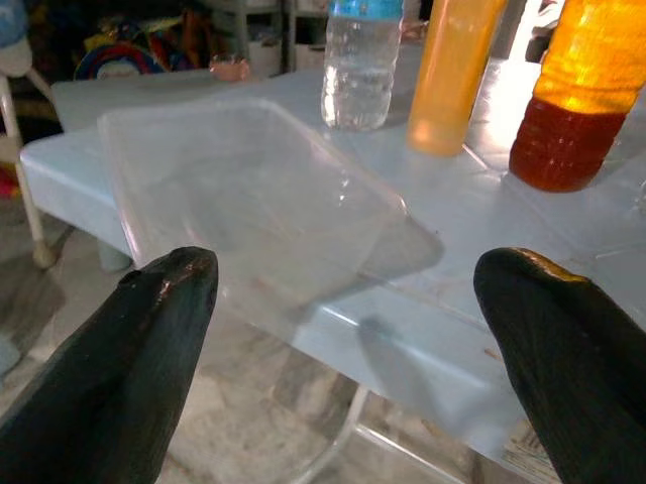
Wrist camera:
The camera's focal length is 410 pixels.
How far would I have to move to get from the tray near (252, 192) to point (603, 221) in a straight line?
0.236 m
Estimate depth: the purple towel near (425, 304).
This photo doesn't show any purple towel.
Given point (251, 467) and point (262, 164), return the one closer to the camera.
point (262, 164)
